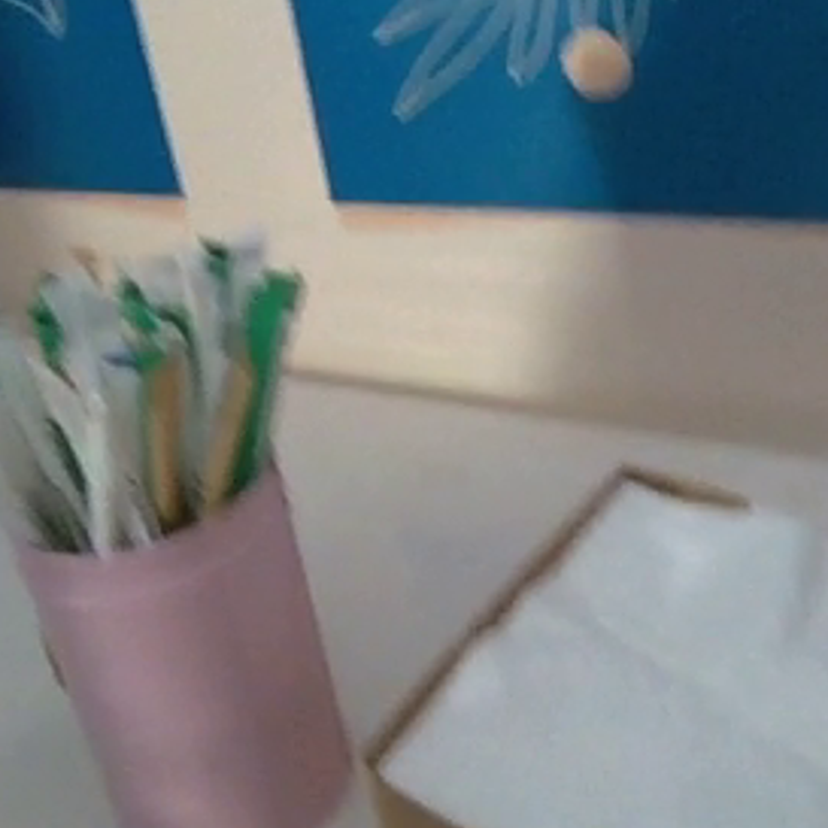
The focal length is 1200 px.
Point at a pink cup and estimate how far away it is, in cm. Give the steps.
Pixel: (186, 644)
Edges: (82, 726), (322, 651)
Apparent size = √((322 − 82)² + (726 − 651)²) = 251 px
Actual size ≈ 9.6 cm
Depth = focal length × actual size ÷ apparent size = 1200 × 9.6 ÷ 251 = 45.9 cm
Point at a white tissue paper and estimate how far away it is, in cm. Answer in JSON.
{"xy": [629, 741], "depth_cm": 42.8}
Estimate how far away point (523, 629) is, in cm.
48.1
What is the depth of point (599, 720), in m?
0.44
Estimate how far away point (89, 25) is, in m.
0.82
